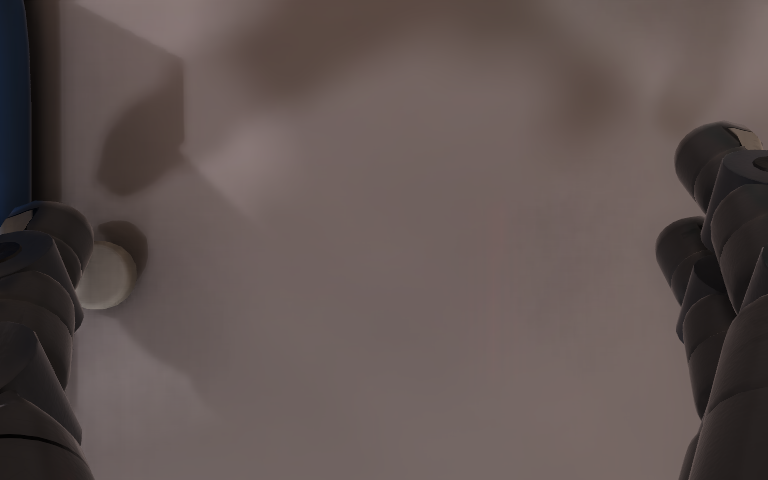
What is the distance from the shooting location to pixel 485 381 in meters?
0.16

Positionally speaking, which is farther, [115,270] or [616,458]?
[616,458]

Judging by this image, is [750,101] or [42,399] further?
[750,101]

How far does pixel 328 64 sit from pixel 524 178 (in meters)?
0.07

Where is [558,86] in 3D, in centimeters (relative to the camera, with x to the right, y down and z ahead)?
(5.4, -4.8, 17.2)

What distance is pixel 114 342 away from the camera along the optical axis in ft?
0.48

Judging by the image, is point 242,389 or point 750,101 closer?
point 242,389

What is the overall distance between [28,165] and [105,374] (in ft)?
0.19

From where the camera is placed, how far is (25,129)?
142 mm

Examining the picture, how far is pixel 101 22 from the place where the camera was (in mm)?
154

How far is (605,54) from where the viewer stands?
6.92 inches

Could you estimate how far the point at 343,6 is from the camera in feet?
0.54

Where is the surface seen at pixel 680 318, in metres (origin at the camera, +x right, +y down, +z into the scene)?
(0.062, 0.016, 0.116)

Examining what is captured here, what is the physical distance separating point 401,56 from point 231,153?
0.06 metres

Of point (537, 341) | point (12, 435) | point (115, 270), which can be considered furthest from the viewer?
point (537, 341)

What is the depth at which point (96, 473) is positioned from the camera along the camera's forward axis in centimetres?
14.4

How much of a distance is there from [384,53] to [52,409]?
4.97 inches

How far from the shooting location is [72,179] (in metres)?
0.15

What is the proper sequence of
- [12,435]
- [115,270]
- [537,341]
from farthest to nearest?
1. [537,341]
2. [115,270]
3. [12,435]

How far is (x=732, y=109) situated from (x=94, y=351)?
207 mm

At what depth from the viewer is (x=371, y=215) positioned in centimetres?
16.0

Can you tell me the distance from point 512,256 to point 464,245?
15mm

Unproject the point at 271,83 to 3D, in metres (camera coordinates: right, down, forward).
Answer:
(-0.032, -0.045, 0.159)
